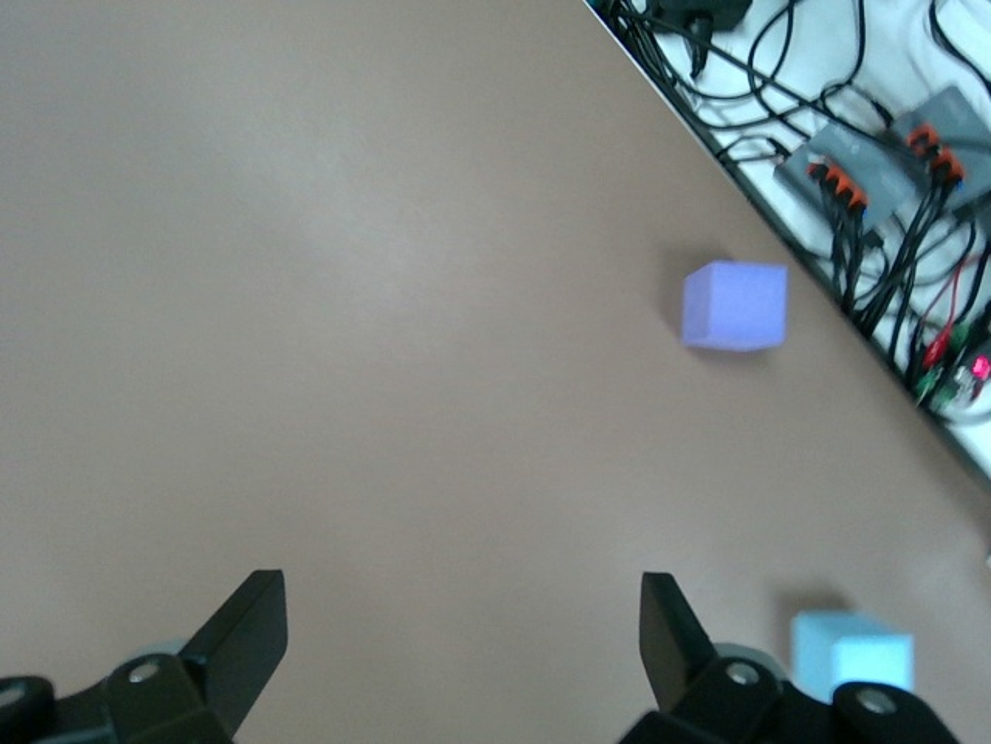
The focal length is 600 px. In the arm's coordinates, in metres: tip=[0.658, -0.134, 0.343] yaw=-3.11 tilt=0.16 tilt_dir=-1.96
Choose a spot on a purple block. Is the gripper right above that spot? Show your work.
Purple block: pixel (734, 301)
Spot straight below the gripper: (463, 475)
Offset right in the image ≈ 0.212 m
Offset up in the image ≈ 0.136 m
Image right, in the arm's axes = (cos(yaw), sin(yaw)) = (cos(-3.11), sin(-3.11)) = (-1.000, -0.032)
Image up, in the arm's axes = (-sin(yaw), cos(yaw)) = (0.032, -1.000)
Move = offset right × image right + offset up × image up = 0.212 × (-1.000, -0.032) + 0.136 × (0.032, -1.000) = (-0.208, -0.143) m
New position = tip + move = (0.658, -0.134) + (-0.208, -0.143) = (0.450, -0.277) m
Length of the move = √((-0.208)² + (-0.143)²) = 0.252 m
Lined up (within 0.02 m)? 0.252 ≥ 0.02, so no
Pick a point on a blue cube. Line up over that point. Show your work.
Blue cube: pixel (841, 647)
Spot straight below the gripper: (463, 475)
Offset right in the image ≈ 0.293 m
Offset up in the image ≈ -0.134 m
Image right, in the arm's axes = (cos(yaw), sin(yaw)) = (cos(-3.11), sin(-3.11)) = (-1.000, -0.032)
Image up, in the arm's axes = (-sin(yaw), cos(yaw)) = (0.032, -1.000)
Move = offset right × image right + offset up × image up = 0.293 × (-1.000, -0.032) + (-0.134) × (0.032, -1.000) = (-0.297, 0.125) m
New position = tip + move = (0.658, -0.134) + (-0.297, 0.125) = (0.361, -0.009) m
Length of the move = √((-0.297)² + 0.125²) = 0.322 m
Lined up to begin with (within 0.02 m)? 0.322 ≥ 0.02, so no
